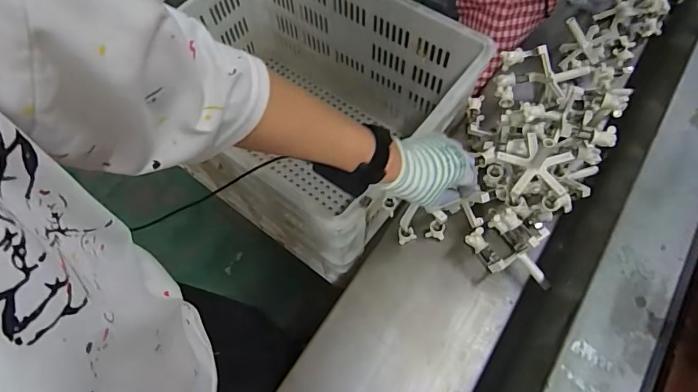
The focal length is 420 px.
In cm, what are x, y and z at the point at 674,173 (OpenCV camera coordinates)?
(45.3, -3.1, 58.3)

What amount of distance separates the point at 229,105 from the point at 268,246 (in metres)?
1.088

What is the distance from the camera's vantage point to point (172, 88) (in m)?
0.299

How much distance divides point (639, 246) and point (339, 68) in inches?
35.24

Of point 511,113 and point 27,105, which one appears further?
point 511,113

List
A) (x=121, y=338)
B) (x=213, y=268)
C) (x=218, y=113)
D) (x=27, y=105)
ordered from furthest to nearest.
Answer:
(x=213, y=268) > (x=218, y=113) > (x=121, y=338) > (x=27, y=105)

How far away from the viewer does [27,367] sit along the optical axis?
16.4cm

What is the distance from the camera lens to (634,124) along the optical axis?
0.746 meters

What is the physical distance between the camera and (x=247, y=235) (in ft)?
4.559

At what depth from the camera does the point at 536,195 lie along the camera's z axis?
0.712 metres

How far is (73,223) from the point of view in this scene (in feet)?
0.802

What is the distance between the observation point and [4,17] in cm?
16.5

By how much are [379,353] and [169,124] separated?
47.4 cm

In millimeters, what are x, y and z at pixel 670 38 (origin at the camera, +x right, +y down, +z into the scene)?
(657, -322, 856)

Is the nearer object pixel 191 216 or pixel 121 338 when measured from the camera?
pixel 121 338

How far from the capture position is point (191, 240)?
1371mm

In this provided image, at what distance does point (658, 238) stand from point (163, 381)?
1.928 ft

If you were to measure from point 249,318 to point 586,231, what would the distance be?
56.7 centimetres

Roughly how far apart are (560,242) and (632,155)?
7.12 inches

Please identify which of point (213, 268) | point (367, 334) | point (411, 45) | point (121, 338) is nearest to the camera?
point (121, 338)

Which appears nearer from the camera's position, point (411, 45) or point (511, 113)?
point (511, 113)

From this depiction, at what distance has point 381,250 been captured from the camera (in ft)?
2.396

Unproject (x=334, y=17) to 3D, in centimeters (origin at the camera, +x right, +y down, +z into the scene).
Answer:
(-3.3, -40.8, 95.8)
